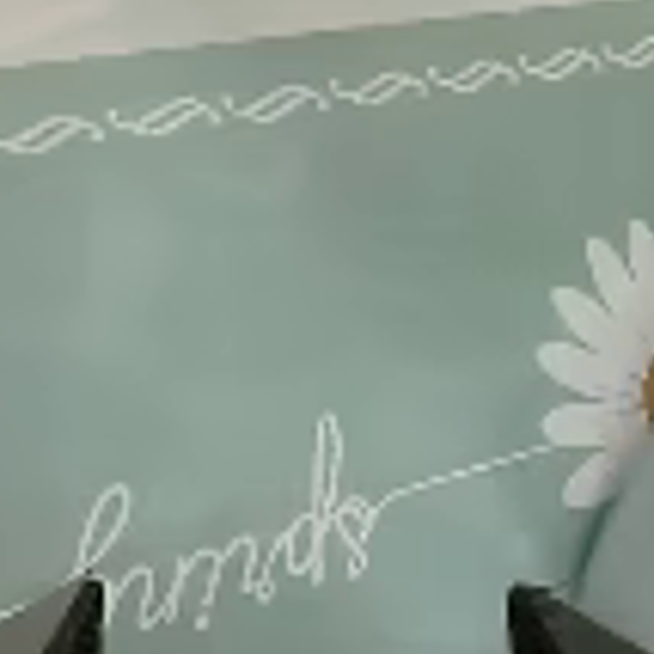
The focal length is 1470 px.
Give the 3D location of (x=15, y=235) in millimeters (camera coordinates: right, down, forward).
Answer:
(-79, -23, 372)

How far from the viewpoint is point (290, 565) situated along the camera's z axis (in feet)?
1.28

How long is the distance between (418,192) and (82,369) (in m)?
0.12

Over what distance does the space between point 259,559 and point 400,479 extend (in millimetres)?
50

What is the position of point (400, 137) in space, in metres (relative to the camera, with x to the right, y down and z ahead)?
(0.022, -0.056, 0.436)

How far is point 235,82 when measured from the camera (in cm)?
41.3

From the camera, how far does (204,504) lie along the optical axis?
381 millimetres

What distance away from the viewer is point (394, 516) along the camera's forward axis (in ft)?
1.34

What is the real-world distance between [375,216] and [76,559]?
13.4 centimetres

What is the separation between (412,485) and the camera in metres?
0.41

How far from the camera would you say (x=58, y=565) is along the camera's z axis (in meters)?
0.36

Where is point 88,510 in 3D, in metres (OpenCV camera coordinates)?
(-0.060, 0.046, 0.366)

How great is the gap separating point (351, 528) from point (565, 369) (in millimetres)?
91

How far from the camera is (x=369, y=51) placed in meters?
0.44

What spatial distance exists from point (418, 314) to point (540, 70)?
0.318 feet

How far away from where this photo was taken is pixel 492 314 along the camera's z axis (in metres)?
0.44

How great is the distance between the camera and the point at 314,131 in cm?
42.2

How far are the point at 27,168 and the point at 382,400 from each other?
4.58 inches
